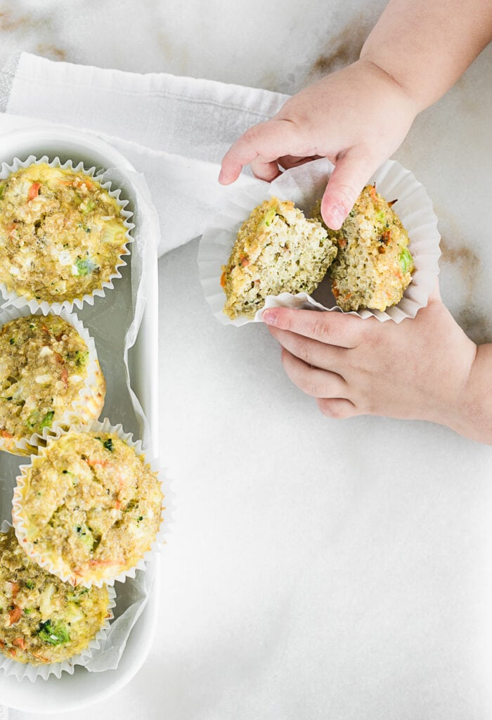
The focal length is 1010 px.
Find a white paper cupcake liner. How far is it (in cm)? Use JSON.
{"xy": [306, 197], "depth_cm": 48.0}
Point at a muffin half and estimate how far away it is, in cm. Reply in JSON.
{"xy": [274, 258], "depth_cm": 44.9}
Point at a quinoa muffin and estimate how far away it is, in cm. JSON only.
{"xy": [87, 508], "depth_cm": 41.6}
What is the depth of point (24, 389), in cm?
44.0
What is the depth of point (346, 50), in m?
0.524
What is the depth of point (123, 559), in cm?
42.1
